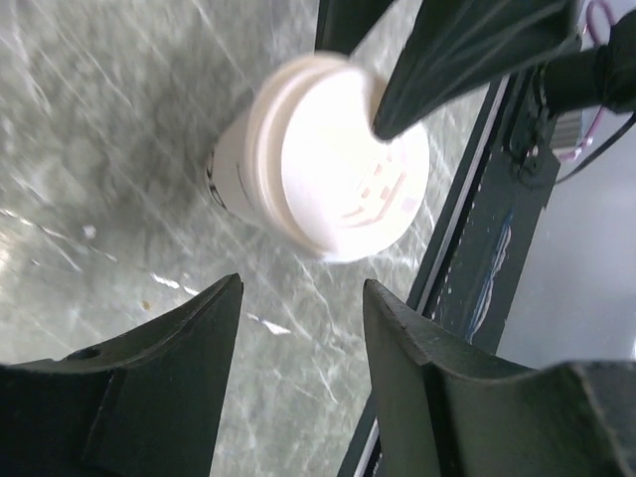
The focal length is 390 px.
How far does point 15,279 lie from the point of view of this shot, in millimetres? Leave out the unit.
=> 205
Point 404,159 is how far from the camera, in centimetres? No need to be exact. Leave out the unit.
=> 17
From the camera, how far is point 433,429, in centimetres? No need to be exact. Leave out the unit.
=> 6
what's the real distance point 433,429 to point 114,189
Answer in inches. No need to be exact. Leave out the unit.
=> 9
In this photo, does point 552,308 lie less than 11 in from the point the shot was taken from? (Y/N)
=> N
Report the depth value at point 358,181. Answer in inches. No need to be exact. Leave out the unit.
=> 6
